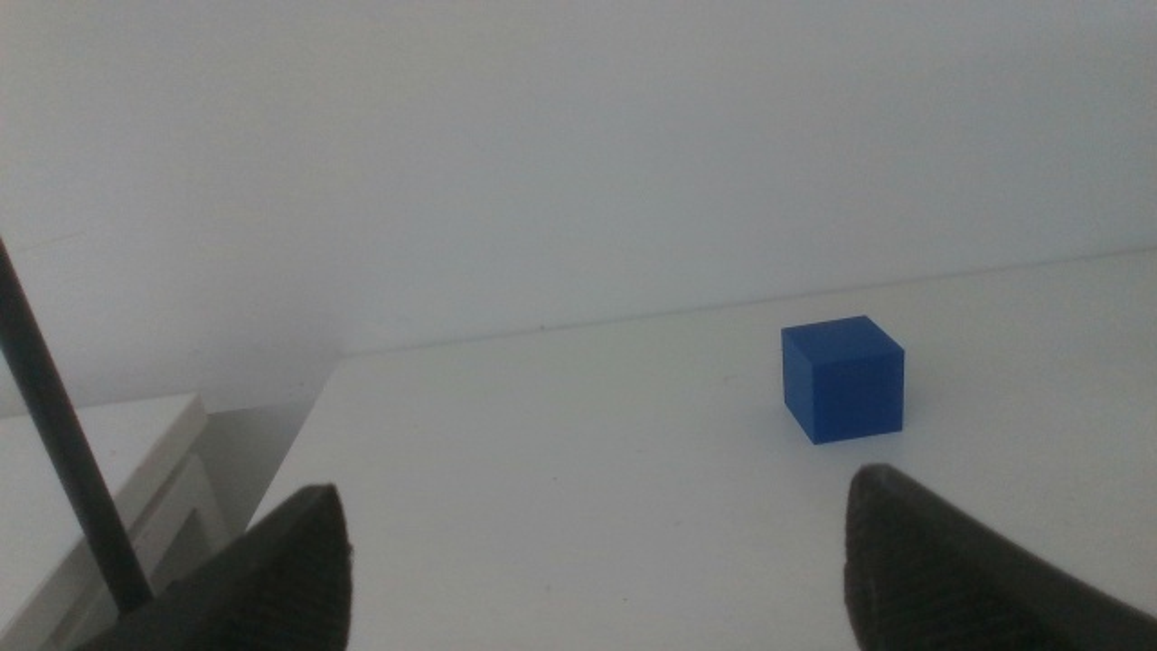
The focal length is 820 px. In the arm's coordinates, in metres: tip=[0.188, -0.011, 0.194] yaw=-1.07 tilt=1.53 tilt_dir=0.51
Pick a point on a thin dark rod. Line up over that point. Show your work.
Thin dark rod: at (33, 378)
Going straight down, the gripper lands: below the picture
Error right in the picture ≈ -0.256 m
Error up in the picture ≈ 0.230 m
Picture right, in the arm's axes = (cos(yaw), sin(yaw)) = (cos(-1.07), sin(-1.07)) = (0.480, -0.877)
Picture up, in the arm's axes = (-sin(yaw), cos(yaw)) = (0.877, 0.480)
Move = error right · picture right + error up · picture up = -0.256 · (0.480, -0.877) + 0.230 · (0.877, 0.480) = (0.079, 0.335) m
New position = tip + move = (0.188, -0.011) + (0.079, 0.335) = (0.267, 0.324) m
Distance to move = √(0.079² + 0.335²) = 0.344 m
Lined up to begin with (within 0.02 m)? 0.344 ≥ 0.02, so no
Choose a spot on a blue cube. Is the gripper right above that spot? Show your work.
Blue cube: at (841, 353)
Going straight down, the gripper lands: below the picture
Error right in the picture ≈ 0.119 m
Error up in the picture ≈ 0.290 m
Picture right, in the arm's axes = (cos(yaw), sin(yaw)) = (cos(-1.07), sin(-1.07)) = (0.480, -0.877)
Picture up, in the arm's axes = (-sin(yaw), cos(yaw)) = (0.877, 0.480)
Move = error right · picture right + error up · picture up = 0.119 · (0.480, -0.877) + 0.290 · (0.877, 0.480) = (0.311, 0.035) m
New position = tip + move = (0.188, -0.011) + (0.311, 0.035) = (0.499, 0.024) m
Distance to move = √(0.311² + 0.035²) = 0.313 m
Lined up (within 0.02 m)? 0.313 ≥ 0.02, so no
